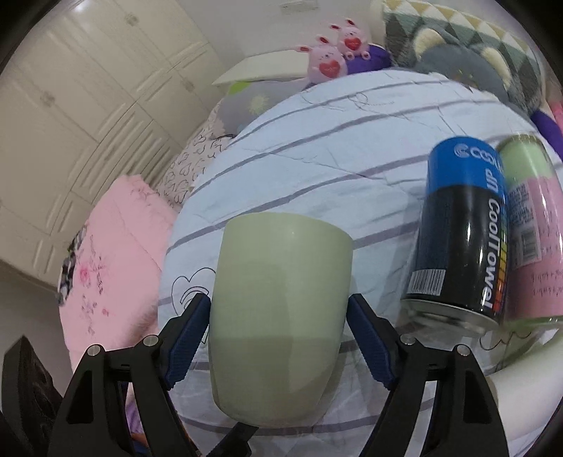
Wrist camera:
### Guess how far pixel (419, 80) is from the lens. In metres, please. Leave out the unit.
0.189

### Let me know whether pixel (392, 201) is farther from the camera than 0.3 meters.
no

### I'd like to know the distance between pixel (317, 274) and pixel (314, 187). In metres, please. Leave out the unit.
0.108

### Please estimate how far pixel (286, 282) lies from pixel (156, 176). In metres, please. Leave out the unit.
1.791

